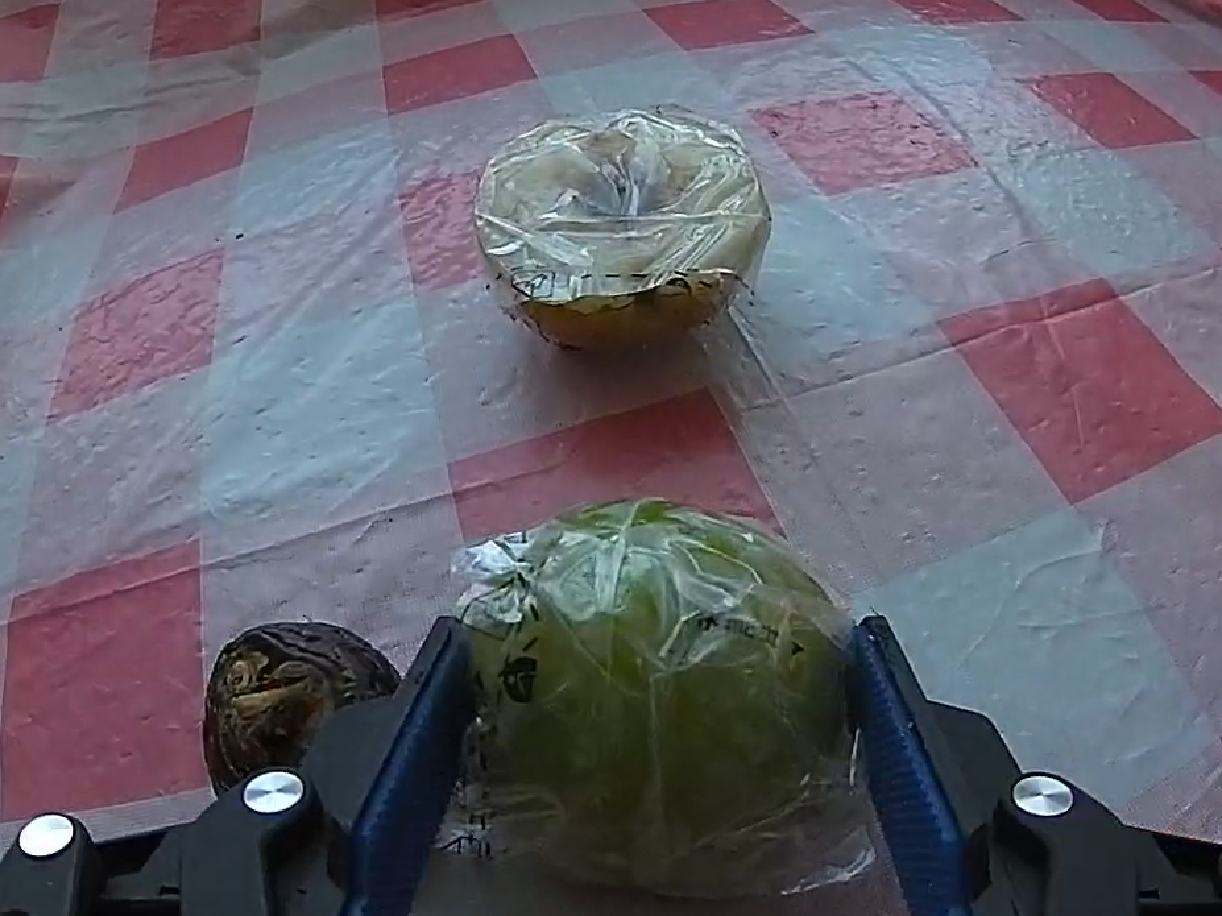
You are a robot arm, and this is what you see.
If the two objects switched spots, which would shift left in the camera's view, the green fruit seen at (659, 666) or the dark brown fruit seen at (278, 678)?
A. the dark brown fruit
B. the green fruit
-> B.
Which side of the dark brown fruit seen at (278, 678), left or right from the camera's view, is nearer to the green fruit seen at (659, 666) for a hand to reach in?
A. right
B. left
-> A.
